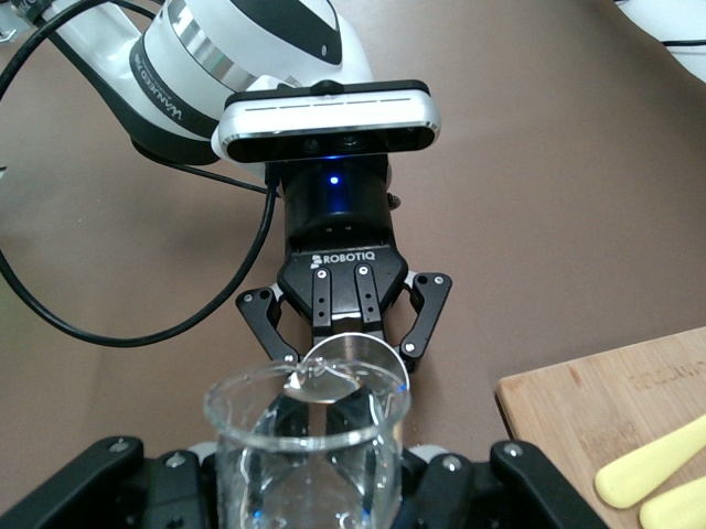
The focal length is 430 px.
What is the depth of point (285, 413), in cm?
14.0
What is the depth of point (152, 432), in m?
0.353
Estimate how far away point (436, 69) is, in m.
0.581
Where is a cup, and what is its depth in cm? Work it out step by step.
Pixel: (310, 449)
Edges: (217, 443), (400, 443)
Apparent span = 400 - 217 = 183 px
Physical span ≈ 4.9 cm
Distance from the camera = focal length · physical span / apparent span = 430 · 4.9 / 183 = 11.5 cm
